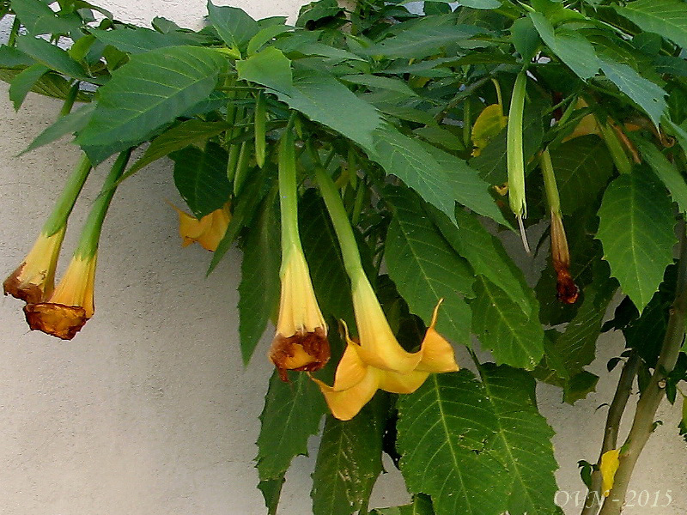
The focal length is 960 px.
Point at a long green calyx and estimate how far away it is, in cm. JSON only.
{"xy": [517, 149], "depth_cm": 92.7}
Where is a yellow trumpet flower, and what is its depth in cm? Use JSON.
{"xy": [378, 359], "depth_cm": 89.5}
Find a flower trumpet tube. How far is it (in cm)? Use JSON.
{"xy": [296, 286], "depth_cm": 86.9}
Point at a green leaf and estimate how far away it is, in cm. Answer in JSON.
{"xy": [259, 276], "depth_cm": 102.7}
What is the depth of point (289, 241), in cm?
88.2
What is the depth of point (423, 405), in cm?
114.8
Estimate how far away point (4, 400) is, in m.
1.298
